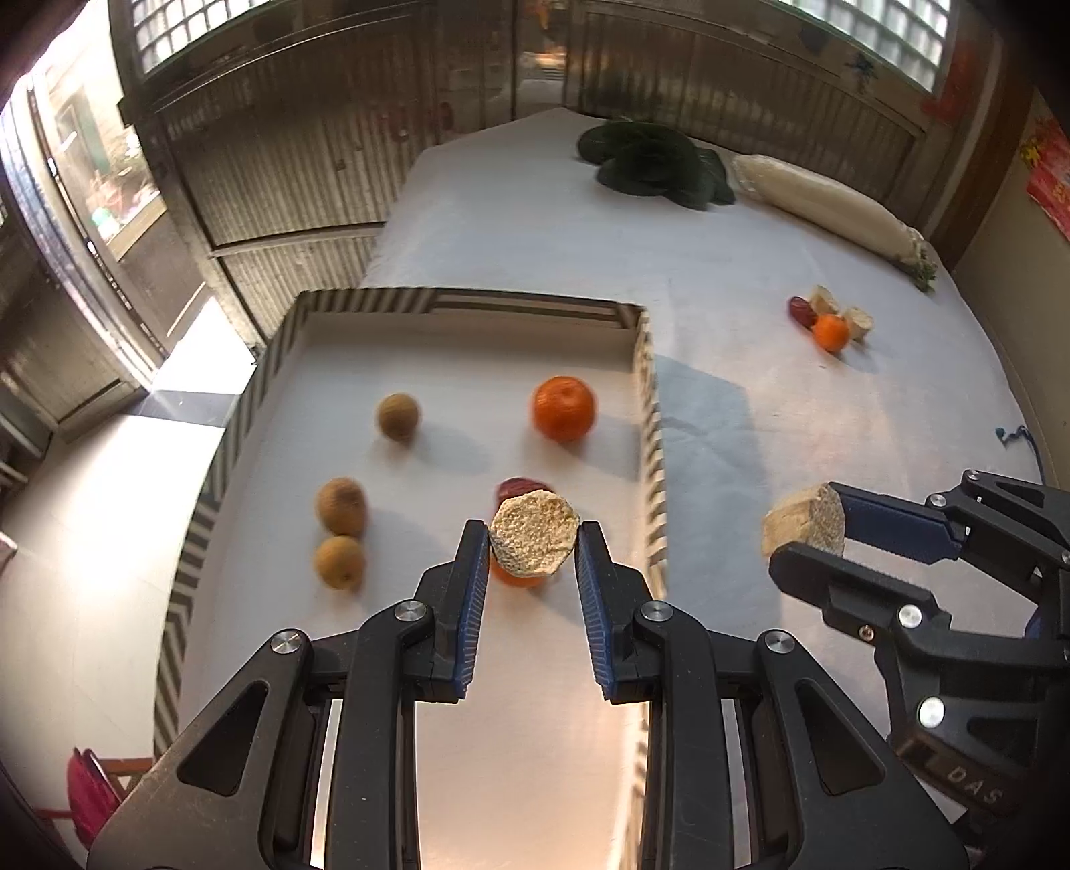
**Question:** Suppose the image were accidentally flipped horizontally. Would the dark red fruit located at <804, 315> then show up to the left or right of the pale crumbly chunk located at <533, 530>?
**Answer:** left

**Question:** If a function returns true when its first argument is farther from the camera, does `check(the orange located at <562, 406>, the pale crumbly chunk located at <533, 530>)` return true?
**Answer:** yes

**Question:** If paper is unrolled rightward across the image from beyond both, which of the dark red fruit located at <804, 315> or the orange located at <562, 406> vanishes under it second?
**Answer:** the dark red fruit

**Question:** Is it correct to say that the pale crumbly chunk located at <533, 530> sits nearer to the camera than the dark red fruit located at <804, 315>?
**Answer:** yes

